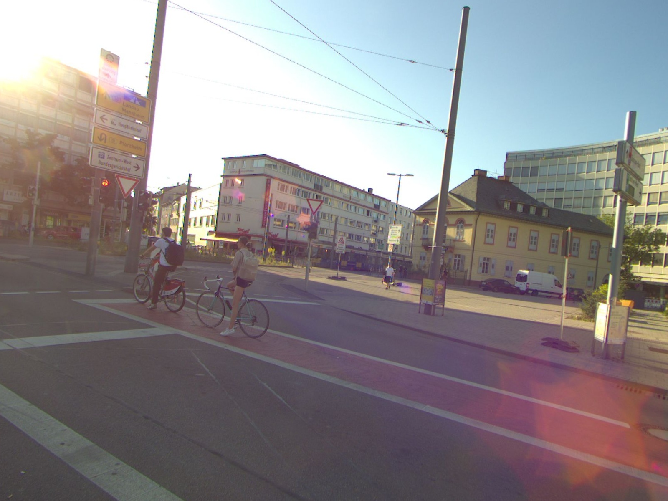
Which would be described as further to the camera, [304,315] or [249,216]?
[249,216]

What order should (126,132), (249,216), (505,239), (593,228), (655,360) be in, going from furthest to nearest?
(249,216), (593,228), (505,239), (126,132), (655,360)

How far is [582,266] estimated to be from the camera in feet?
185

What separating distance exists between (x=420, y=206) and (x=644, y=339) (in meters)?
43.8

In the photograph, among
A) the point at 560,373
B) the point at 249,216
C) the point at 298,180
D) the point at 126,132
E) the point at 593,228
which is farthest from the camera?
the point at 298,180

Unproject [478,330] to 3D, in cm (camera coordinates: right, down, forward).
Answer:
(432, 229, 1222)

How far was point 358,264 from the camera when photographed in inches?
2435

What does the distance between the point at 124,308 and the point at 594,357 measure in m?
10.8

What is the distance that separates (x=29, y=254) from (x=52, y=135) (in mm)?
38075

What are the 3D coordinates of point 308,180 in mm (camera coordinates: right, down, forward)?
(-4577, -11976, 74218)

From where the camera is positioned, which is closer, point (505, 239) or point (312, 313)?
point (312, 313)

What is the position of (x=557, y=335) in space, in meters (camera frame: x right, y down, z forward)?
(7.03, 2.56, 12.83)

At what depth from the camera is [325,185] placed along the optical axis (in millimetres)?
78331

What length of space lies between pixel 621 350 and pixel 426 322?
17.3 ft

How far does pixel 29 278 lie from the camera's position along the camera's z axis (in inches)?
449

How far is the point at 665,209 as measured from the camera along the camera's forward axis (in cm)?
6562

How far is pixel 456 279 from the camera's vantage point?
50005 millimetres

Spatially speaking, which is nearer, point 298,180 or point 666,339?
point 666,339

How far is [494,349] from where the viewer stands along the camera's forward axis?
9588 millimetres

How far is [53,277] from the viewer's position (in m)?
12.2

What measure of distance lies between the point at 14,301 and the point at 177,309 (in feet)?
9.59

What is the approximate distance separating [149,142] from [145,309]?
10.1 meters

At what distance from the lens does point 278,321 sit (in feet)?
31.8
